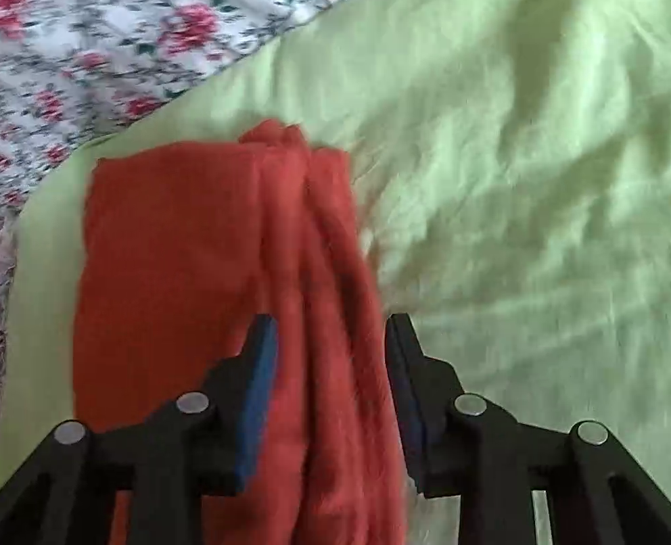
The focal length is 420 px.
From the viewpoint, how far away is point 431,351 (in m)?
0.178

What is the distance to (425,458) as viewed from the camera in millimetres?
75

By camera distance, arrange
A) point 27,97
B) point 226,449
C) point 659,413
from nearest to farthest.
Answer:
point 226,449 < point 659,413 < point 27,97

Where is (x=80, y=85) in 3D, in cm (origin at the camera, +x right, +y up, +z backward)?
(-21.4, 14.9, -27.4)

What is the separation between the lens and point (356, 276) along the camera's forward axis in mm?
190

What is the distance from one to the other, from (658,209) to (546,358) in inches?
2.92

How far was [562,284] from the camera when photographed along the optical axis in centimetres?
14.6

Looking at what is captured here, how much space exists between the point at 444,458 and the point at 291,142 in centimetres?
18.1

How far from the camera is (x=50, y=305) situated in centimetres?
38.7

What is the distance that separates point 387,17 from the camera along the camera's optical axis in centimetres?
18.9

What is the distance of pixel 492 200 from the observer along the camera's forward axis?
0.576ft

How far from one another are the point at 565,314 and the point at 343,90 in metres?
0.162

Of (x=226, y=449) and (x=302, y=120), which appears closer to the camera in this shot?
(x=226, y=449)

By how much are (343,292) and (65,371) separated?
33.1 cm

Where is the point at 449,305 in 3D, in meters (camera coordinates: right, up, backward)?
(0.049, -0.015, -0.177)

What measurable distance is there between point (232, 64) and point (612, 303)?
273mm

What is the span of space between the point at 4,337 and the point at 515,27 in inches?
29.74

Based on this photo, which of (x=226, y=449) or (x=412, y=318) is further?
(x=412, y=318)

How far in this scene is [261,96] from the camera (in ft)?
0.812

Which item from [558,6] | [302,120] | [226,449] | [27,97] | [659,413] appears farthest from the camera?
[27,97]

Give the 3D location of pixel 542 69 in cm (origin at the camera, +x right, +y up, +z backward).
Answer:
(9.2, 8.7, -15.1)

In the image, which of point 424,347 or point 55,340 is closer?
point 424,347

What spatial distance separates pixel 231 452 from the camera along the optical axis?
0.074m
